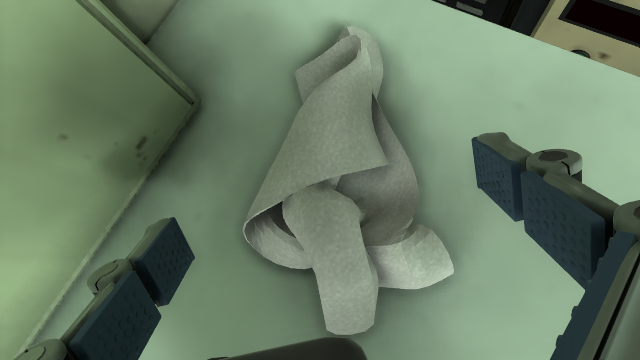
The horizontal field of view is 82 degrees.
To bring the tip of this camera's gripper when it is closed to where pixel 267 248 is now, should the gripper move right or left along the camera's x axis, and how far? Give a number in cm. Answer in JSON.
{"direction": "left", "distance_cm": 3.1}

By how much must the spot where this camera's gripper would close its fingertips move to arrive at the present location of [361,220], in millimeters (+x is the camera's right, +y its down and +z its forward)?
(20, 12, 25)

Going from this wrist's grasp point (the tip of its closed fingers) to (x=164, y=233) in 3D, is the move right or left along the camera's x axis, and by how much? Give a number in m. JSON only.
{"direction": "left", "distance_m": 0.070}

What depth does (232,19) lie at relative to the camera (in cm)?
27.8

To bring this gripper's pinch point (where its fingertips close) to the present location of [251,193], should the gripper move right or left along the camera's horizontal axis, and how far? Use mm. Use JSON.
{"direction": "left", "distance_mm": 46}

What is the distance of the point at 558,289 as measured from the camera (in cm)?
19.3

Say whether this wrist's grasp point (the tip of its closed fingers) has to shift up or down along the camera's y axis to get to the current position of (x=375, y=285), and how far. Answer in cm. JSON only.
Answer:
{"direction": "down", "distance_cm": 4.1}

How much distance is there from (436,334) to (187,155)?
19.0 centimetres

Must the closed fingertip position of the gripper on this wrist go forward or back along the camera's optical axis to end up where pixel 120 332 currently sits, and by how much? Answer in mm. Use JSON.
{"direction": "back", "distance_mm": 48}

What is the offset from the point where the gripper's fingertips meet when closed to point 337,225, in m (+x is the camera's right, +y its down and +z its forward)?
(0.006, 0.010, -0.006)

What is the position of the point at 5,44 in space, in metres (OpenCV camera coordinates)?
(-0.123, -0.053, 0.145)

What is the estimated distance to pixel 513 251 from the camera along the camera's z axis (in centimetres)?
20.2

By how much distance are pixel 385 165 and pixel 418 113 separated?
0.045 meters

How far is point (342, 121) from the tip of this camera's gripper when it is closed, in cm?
4.4

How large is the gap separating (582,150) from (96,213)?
0.289m

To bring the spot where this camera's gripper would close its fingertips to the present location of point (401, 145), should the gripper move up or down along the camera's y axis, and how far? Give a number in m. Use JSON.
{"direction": "up", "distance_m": 0.029}

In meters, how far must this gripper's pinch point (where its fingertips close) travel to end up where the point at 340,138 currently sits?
0.035

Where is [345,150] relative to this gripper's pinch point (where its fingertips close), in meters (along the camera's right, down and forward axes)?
(0.011, -0.025, 0.013)

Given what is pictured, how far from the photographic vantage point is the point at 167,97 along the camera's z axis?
231 millimetres

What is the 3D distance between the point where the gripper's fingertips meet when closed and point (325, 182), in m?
0.018
